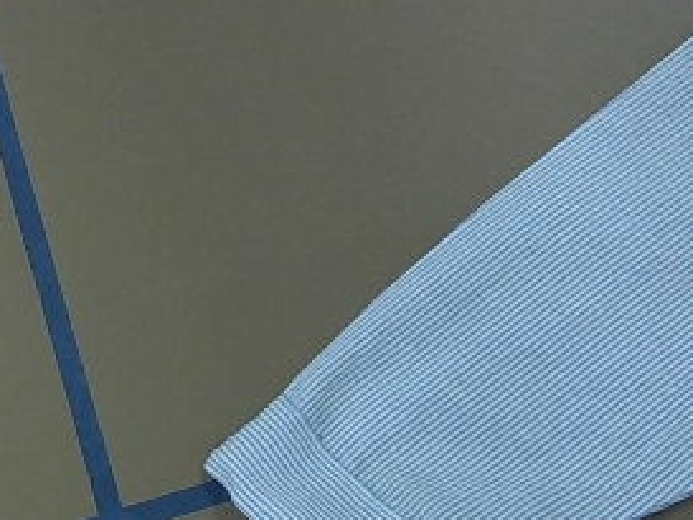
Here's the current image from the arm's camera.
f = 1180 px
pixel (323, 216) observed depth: 495mm
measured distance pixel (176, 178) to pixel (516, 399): 166mm
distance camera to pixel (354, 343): 473mm
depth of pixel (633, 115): 511mm
